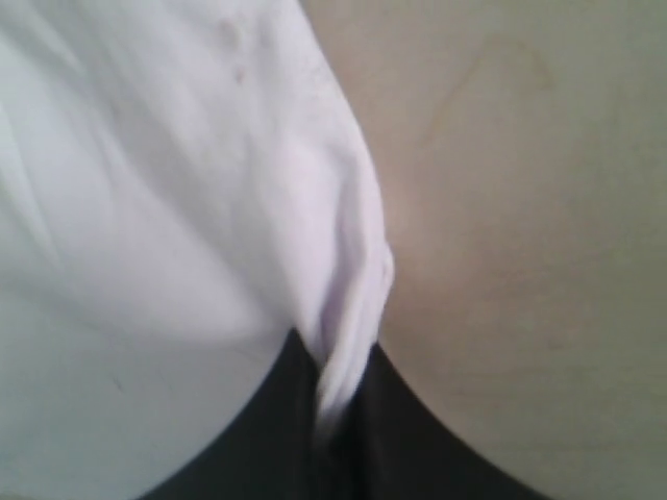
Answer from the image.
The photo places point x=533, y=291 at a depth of 0.101 metres.
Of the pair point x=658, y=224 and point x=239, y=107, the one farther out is point x=239, y=107.
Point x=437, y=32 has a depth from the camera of 0.097 metres.
